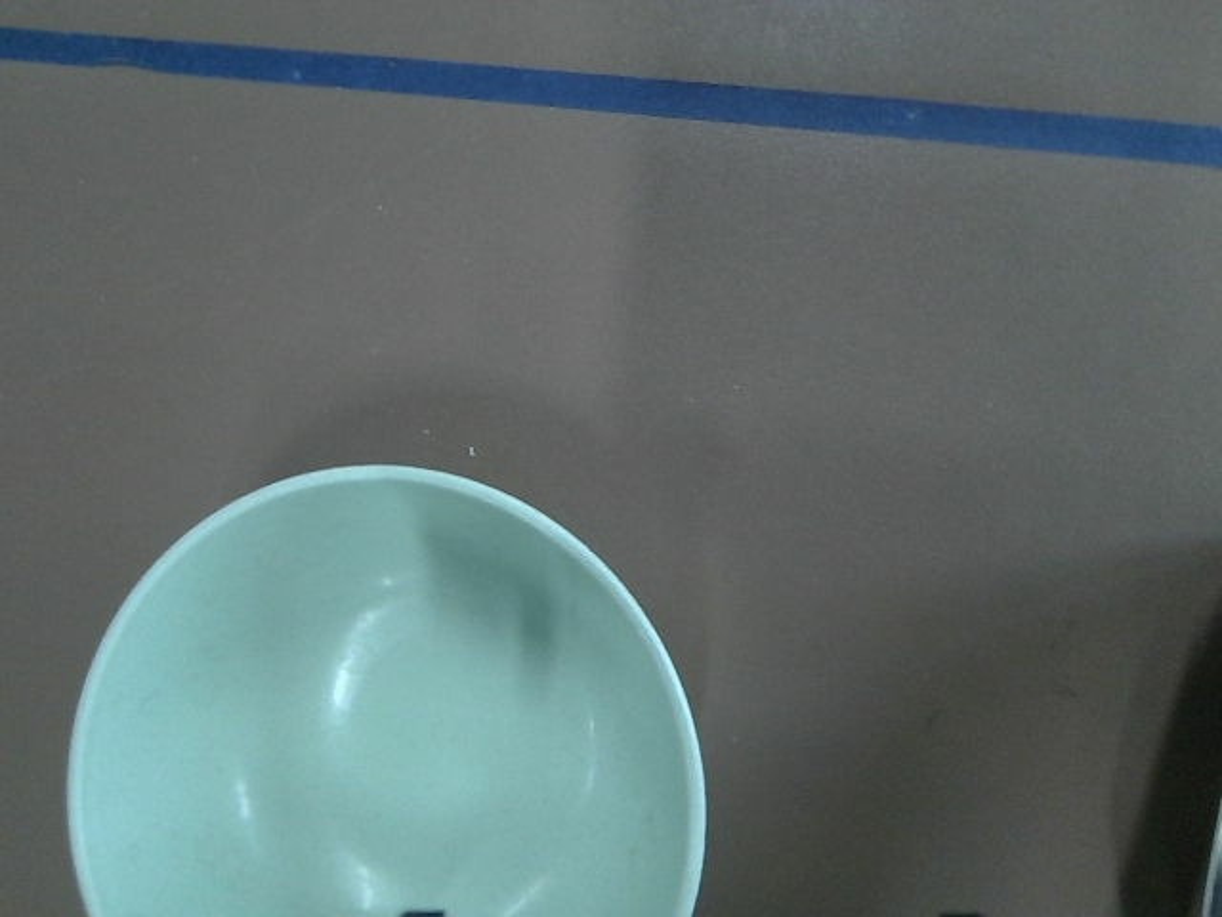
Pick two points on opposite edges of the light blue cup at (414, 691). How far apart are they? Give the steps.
Real size ≈ 12.8 cm
Edge pixels: (84, 691), (682, 691)
Size in the image = 682 − 84 = 598 px
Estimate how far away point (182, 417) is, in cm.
24.9
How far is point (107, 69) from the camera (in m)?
0.258
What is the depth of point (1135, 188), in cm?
21.6
